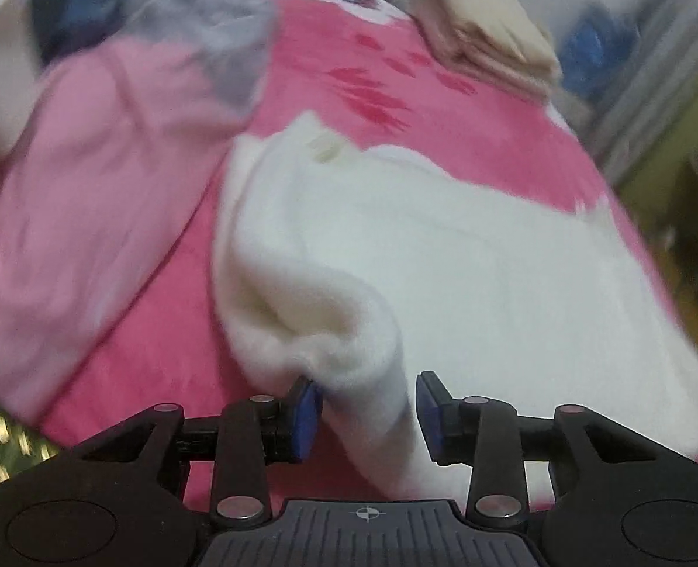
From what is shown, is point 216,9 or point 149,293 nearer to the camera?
point 149,293

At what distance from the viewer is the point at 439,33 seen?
0.625m

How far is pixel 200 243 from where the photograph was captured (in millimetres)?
276

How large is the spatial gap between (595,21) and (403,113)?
1.387 m

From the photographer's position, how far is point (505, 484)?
0.066m

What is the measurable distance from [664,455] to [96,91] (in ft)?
0.935

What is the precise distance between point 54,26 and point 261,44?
0.203m

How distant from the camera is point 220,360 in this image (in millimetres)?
239

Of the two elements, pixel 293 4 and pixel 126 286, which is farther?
pixel 293 4

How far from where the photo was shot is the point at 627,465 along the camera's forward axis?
6.3 cm

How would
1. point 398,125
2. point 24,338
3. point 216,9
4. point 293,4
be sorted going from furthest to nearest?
point 293,4
point 398,125
point 216,9
point 24,338

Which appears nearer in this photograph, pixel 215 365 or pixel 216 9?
pixel 215 365

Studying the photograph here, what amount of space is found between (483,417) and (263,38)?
1.203 ft

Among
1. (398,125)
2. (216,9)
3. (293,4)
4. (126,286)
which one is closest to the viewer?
(126,286)

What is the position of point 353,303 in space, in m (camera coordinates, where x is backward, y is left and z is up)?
(-0.156, -0.002, -0.007)

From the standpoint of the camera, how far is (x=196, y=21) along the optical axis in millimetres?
288

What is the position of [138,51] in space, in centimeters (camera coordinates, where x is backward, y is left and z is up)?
(-23.2, 13.9, 14.9)

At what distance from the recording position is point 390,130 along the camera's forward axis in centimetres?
45.2

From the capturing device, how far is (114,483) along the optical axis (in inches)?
2.48

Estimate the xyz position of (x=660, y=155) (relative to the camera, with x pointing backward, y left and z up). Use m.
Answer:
(-1.461, -1.322, 0.547)

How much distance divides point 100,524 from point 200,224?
253 millimetres

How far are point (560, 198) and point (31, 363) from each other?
56.1cm

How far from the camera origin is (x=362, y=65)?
52.8 centimetres
